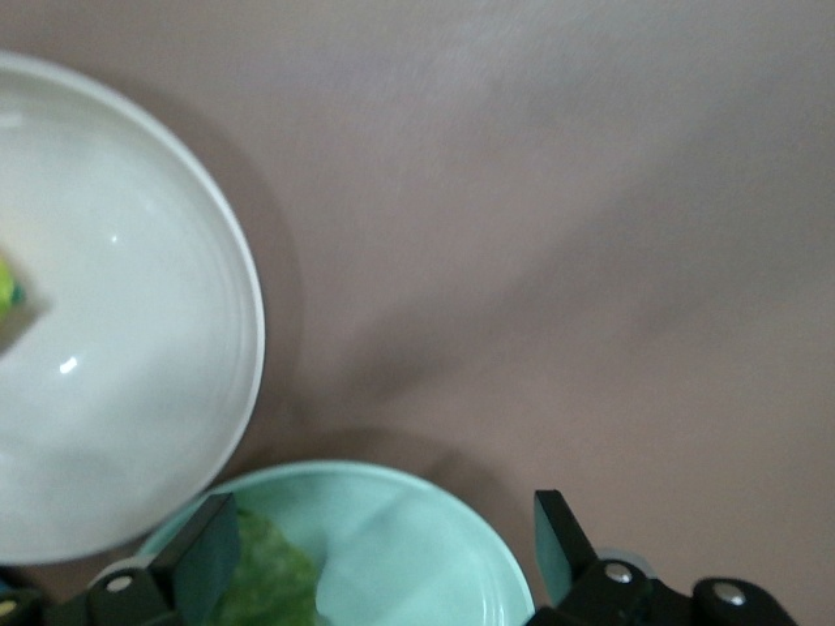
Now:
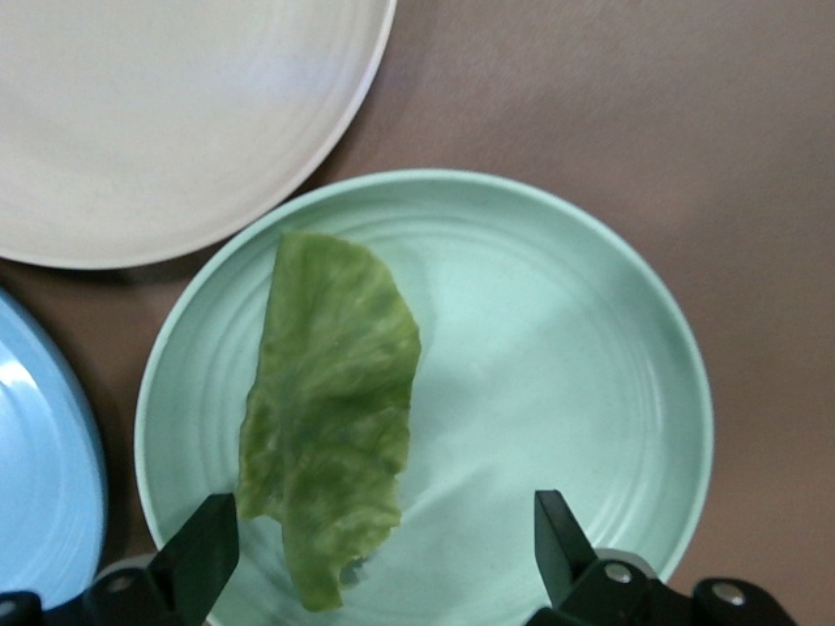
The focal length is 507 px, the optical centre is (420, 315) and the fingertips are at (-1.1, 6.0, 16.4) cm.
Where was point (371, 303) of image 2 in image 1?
[272, 551]
